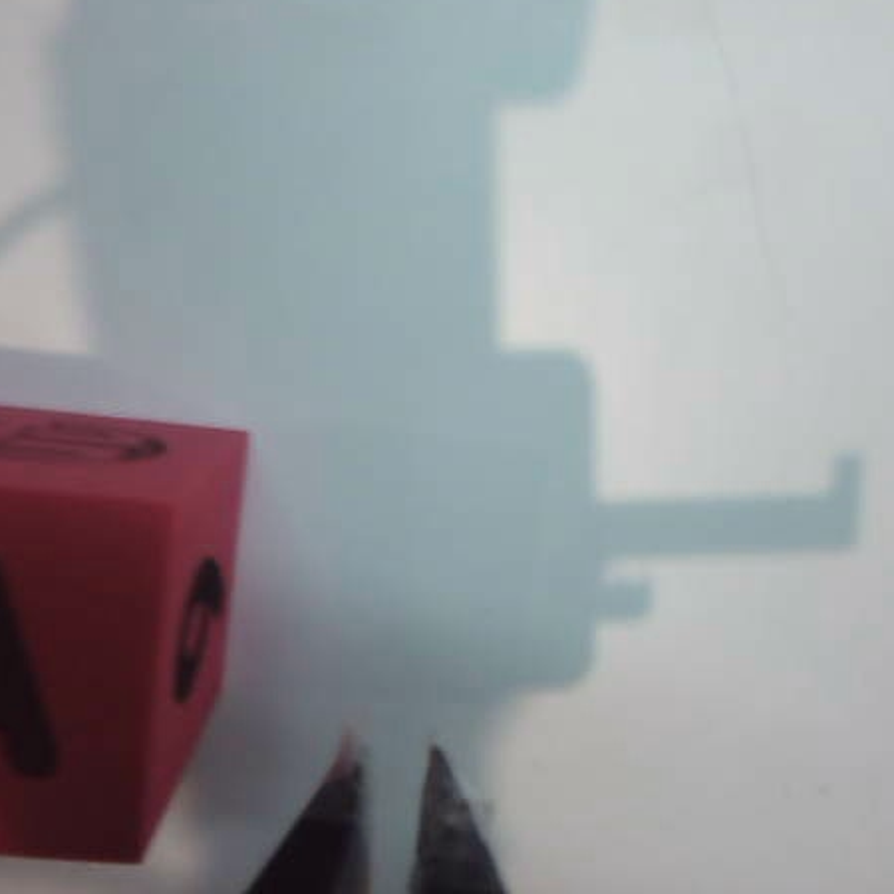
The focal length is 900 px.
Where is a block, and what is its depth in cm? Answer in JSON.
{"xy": [34, 577], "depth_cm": 10.9}
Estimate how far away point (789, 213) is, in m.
0.16
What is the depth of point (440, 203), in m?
0.16
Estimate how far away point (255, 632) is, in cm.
16.7
